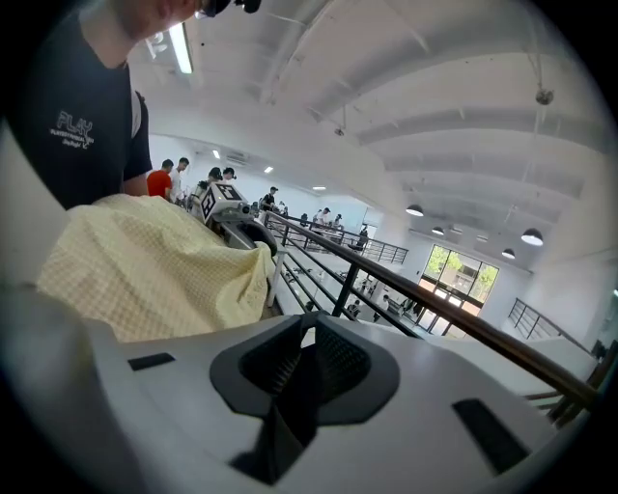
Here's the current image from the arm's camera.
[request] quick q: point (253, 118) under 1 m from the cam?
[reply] no
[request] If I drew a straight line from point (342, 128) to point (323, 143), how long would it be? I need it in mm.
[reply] 1143 mm
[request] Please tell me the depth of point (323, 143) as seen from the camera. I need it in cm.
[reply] 343.3 cm
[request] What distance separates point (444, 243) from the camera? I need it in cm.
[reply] 508.1 cm
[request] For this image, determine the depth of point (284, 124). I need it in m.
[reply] 2.881 m
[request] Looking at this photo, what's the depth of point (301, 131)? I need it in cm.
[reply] 310.1 cm
